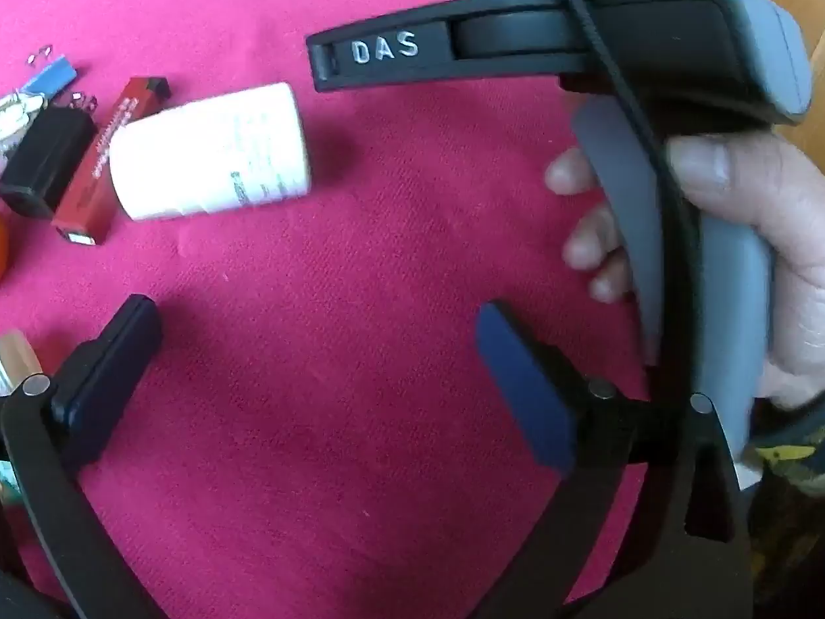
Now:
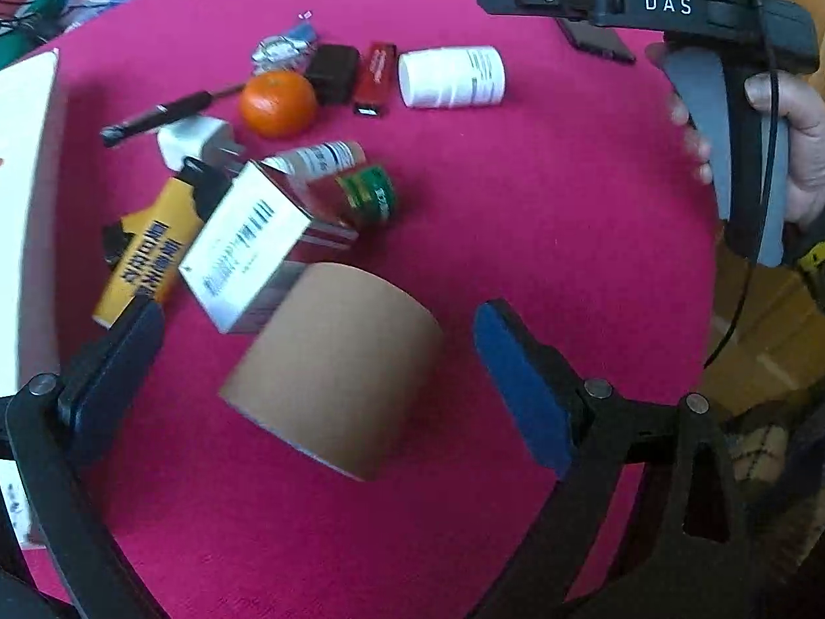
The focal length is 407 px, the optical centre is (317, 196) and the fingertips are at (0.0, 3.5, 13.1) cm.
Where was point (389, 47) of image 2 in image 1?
[152, 87]
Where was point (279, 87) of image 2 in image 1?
out of view
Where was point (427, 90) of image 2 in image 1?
[151, 207]
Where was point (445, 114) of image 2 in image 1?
[203, 227]
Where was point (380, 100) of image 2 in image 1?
[94, 219]
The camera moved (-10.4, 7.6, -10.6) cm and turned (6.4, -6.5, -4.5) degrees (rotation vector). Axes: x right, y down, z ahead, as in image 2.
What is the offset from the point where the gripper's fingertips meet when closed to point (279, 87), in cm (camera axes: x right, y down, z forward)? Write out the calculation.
In image 1: out of view, so can't triangulate
Depth ≈ 22.0 cm
Right of the camera = (x - centre x) · depth / focal length = (279 - 317) · 22.0 / 407 = -2.1 cm
Down from the camera = (y - centre y) · depth / focal length = (87 - 196) · 22.0 / 407 = -5.9 cm
From the fingertips = (right, down, depth) - fingertips = (-2.1, -5.9, 22.0) - (0.0, 3.5, 13.1) = (-2.1, -9.4, 8.9) cm
Would the fingertips close on that exact spot? no
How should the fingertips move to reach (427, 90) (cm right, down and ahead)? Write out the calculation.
In image 1: (151, 207)
Lens distortion: small
Without the rotation = (151, 207) rotated by (-6.4, 6.5, 4.5) degrees = (200, 241)
Parallax in x = 200 - 427 = -227 px
Pixels from centre = 200 - 317 = -117 px
Depth = (focal length · move right - pixels from centre · move ahead) / parallax = (407 · (-10.4) - (-117) · (-10.6)) / (-227) = (-4232.8 - 1240.2) / (-227) = -5473 / (-227) = 24.1 cm
Right of the camera ≈ 6.9 cm
Down from the camera ≈ -6.6 cm
From the fingertips = (right, down, depth) - fingertips = (6.9, -6.6, 24.1) - (0.0, 3.5, 13.1) = (6.9, -10.1, 11.0) cm
Would the fingertips close on that exact spot? no
